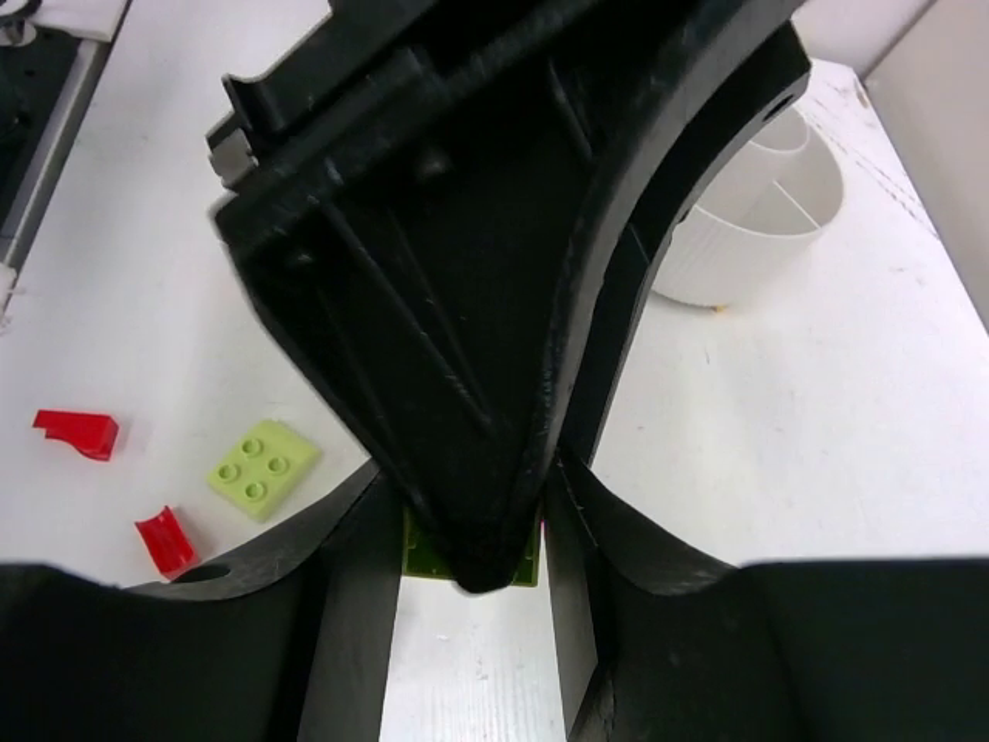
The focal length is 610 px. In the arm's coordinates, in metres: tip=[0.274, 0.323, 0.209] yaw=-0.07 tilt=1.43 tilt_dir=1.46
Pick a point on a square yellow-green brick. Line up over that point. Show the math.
Square yellow-green brick: pixel (272, 456)
Where the gripper would land: (476, 454)
Gap right in the picture ≈ -0.064 m
Gap up in the picture ≈ 0.062 m
Picture right, in the arm's axes = (cos(yaw), sin(yaw)) = (cos(-0.07), sin(-0.07)) = (0.998, -0.070)
Picture up, in the arm's axes = (-sin(yaw), cos(yaw)) = (0.070, 0.998)
Move = gap right · picture right + gap up · picture up = -0.064 · (0.998, -0.070) + 0.062 · (0.070, 0.998) = (-0.060, 0.066) m
Goal = tip + move = (0.274, 0.323) + (-0.060, 0.066) = (0.214, 0.389) m
Length of the move = √((-0.060)² + 0.066²) = 0.089 m
Lined up to begin with (within 0.02 m)? 0.089 ≥ 0.02, so no
